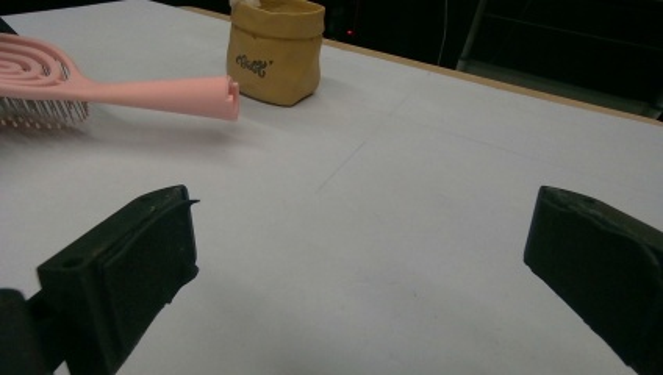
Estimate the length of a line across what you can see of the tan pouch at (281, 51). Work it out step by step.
Physical span ~ 7.6 cm
Edge pixels: (229, 48), (318, 54)
Span in pixels = sqrt((318 - 229)**2 + (54 - 48)**2) = 89 px
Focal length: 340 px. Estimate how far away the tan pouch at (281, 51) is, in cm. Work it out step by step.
Depth = focal length * physical span / span in pixels = 340 * 7.6 / 89 = 29.0 cm
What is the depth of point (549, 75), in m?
1.441
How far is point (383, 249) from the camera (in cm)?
17.8
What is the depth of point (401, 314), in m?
0.149
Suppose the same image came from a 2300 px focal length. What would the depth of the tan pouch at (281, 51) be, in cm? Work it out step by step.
Depth = focal length * physical span / span in pixels = 2300 * 7.6 / 89 = 196.4 cm
